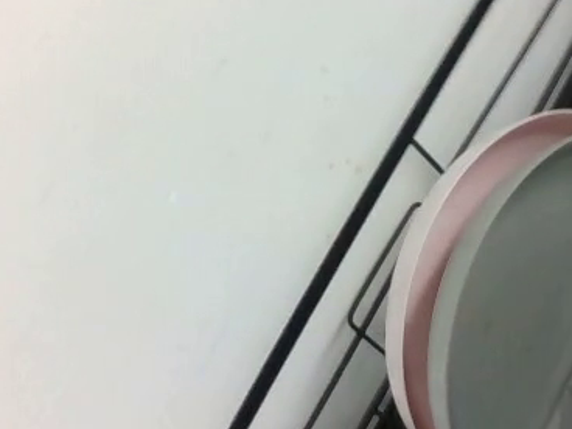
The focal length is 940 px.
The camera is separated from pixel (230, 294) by 0.52 m.
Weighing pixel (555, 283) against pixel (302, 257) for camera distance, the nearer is pixel (555, 283).
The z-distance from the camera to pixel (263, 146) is 0.51 m.
